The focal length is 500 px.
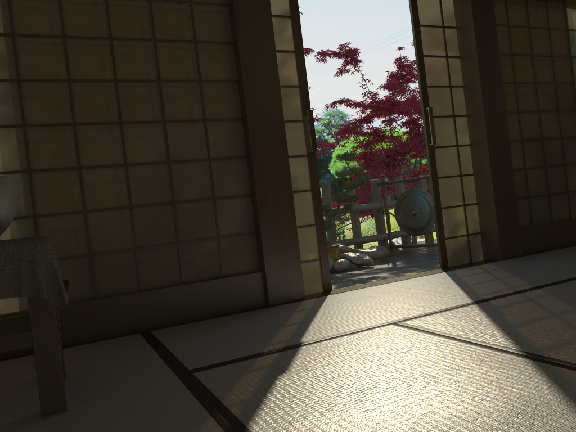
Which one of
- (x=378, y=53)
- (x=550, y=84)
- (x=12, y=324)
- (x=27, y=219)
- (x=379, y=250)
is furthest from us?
(x=378, y=53)

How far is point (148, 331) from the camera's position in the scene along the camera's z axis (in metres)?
2.85

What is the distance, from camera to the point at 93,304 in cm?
279

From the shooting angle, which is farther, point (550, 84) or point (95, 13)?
point (550, 84)

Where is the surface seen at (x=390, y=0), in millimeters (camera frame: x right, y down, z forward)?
(2202, -4615, 10700)

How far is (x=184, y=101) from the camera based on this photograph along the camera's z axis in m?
3.11

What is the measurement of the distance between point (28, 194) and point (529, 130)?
13.0 ft

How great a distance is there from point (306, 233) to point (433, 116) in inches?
59.4

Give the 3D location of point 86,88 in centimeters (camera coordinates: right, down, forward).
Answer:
(-116, -74, 288)

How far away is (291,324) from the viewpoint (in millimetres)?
2572

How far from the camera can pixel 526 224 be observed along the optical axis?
4.31 m

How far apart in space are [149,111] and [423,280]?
2.12m

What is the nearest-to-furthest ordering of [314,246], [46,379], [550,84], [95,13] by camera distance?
1. [46,379]
2. [95,13]
3. [314,246]
4. [550,84]

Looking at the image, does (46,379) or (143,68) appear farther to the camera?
(143,68)

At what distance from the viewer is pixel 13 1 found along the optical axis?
9.00 ft

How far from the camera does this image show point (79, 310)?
2763 mm

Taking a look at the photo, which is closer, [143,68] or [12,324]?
[12,324]

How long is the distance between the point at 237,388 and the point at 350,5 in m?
10.4

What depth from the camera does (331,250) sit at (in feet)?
18.7

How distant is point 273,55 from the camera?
328cm

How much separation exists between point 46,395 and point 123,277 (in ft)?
4.27

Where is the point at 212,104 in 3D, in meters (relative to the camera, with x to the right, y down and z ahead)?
(-0.48, -0.71, 3.19)

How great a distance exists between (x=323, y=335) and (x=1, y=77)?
7.19ft
